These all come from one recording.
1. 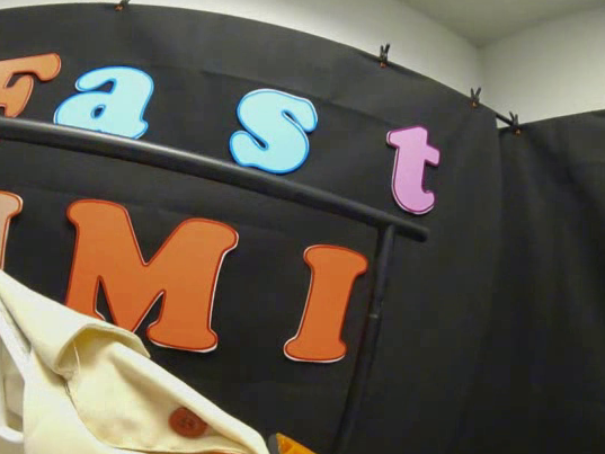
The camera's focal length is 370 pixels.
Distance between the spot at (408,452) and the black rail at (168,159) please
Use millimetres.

1094

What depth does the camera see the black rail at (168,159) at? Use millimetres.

251

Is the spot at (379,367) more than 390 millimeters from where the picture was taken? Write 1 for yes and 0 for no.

1

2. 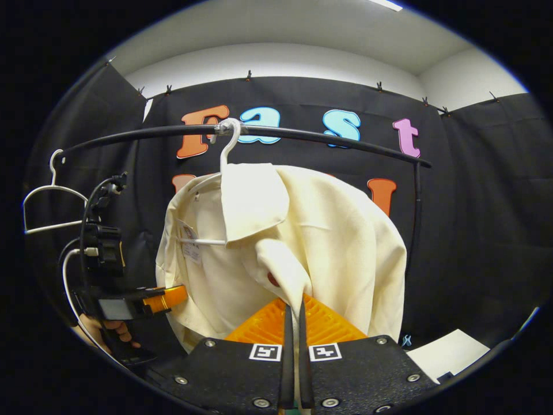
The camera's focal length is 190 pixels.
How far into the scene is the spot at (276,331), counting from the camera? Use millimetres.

85

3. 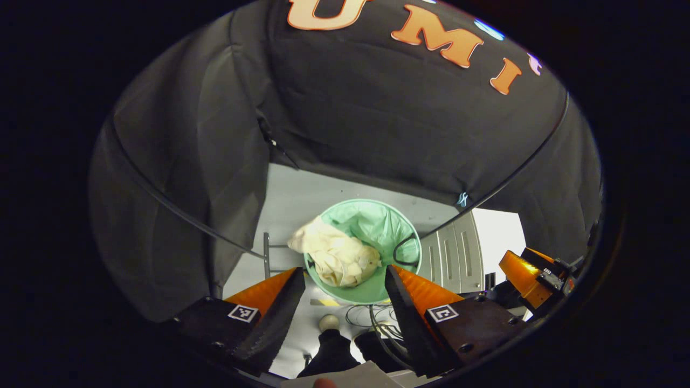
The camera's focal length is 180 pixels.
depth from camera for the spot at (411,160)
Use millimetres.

1033

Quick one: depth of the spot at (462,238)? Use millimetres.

668

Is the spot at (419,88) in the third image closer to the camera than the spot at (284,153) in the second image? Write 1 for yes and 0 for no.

1

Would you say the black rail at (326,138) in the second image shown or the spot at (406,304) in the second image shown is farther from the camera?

spot at (406,304) in the second image shown

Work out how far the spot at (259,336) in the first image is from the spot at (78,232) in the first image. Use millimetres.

497

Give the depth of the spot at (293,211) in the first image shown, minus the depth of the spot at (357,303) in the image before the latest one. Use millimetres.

732

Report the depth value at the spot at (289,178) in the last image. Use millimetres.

1318

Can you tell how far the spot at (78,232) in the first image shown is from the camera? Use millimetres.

681

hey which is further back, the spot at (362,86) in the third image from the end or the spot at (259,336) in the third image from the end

spot at (362,86) in the third image from the end

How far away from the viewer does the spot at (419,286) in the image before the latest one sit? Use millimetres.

769

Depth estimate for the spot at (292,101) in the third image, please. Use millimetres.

748

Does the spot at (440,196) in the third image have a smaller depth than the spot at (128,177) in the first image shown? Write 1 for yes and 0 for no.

0

